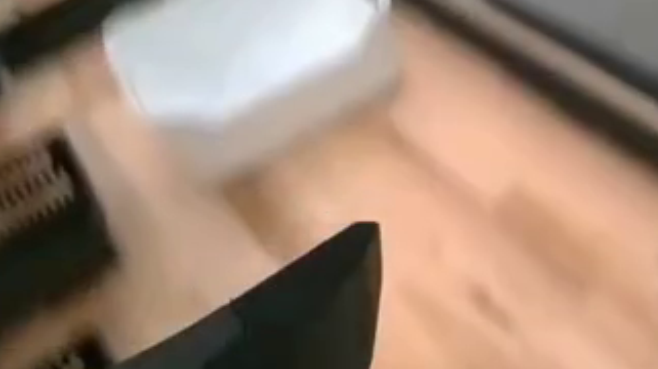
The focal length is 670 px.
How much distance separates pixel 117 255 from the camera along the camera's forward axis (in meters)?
0.50

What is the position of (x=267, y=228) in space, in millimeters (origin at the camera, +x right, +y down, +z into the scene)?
(-39, 30, 484)

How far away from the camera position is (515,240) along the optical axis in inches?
16.41

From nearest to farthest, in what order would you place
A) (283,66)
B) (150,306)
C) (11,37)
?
(150,306) → (283,66) → (11,37)

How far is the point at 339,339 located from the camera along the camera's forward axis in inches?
3.35

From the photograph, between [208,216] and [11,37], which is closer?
[208,216]

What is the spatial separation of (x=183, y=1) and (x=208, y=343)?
49.1cm

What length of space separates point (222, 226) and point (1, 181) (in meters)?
0.16

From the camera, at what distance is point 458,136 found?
0.48 metres

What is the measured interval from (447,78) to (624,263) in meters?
0.21

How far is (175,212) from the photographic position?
0.52 metres

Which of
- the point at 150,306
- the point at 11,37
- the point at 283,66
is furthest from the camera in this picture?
the point at 11,37

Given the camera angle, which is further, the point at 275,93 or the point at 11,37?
the point at 11,37

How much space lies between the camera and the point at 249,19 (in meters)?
0.56

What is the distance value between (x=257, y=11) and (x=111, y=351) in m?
0.27

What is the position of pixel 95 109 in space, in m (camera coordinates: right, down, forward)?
(-0.194, -0.066, 0.622)

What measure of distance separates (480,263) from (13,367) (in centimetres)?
29.9

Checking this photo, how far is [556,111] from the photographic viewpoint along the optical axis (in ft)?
1.54

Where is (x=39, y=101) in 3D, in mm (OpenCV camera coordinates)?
(-249, -76, 652)

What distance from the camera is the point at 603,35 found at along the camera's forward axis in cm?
160.6

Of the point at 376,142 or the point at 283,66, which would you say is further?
the point at 283,66

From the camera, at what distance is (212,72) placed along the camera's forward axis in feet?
1.88

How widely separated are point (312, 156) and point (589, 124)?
20.6 cm
